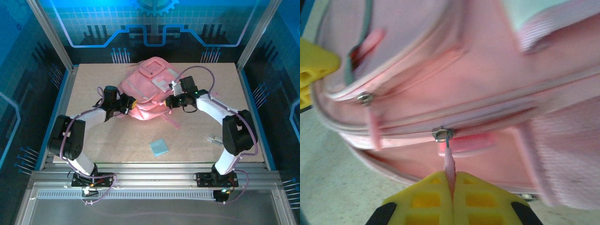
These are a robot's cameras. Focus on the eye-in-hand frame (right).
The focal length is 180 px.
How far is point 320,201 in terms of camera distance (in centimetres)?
33.7

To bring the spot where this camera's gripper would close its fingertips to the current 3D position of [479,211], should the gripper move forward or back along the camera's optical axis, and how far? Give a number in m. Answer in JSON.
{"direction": "back", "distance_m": 0.035}

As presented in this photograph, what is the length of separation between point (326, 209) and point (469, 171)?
327mm

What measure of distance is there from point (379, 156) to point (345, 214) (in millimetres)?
228

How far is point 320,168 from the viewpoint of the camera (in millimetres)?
352

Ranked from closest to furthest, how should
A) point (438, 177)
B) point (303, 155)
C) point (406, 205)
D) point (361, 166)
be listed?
point (406, 205), point (438, 177), point (361, 166), point (303, 155)

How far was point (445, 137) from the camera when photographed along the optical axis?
4.43 inches

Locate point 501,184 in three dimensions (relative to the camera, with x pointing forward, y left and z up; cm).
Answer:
(13.0, -3.6, -5.0)

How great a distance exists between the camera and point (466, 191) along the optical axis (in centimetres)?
7.0

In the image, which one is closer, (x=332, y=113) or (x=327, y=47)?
(x=332, y=113)

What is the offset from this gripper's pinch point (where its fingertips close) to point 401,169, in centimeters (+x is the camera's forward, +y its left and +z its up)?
(5.7, 4.2, -1.1)

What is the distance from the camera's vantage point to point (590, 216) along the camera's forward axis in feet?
0.50

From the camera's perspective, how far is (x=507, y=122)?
4.21 inches

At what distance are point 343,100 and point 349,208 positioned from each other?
0.24 m

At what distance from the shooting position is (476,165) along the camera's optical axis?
129 mm

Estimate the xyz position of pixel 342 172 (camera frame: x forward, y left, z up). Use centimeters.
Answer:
(31.7, 18.9, -10.2)

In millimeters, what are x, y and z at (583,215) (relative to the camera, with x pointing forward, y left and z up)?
(154, -112, -85)

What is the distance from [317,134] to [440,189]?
403mm

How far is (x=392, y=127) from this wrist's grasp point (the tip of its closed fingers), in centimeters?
6.1

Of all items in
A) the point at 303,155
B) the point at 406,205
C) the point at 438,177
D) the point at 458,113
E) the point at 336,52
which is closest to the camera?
the point at 406,205

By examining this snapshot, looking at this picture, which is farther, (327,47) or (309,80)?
(327,47)

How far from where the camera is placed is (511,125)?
0.355 feet

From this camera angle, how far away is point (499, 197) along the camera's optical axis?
6.6 cm

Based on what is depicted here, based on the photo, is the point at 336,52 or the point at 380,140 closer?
the point at 380,140

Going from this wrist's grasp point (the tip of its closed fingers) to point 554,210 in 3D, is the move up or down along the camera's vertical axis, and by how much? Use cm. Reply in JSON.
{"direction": "down", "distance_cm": 5.3}

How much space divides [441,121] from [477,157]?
0.04 metres
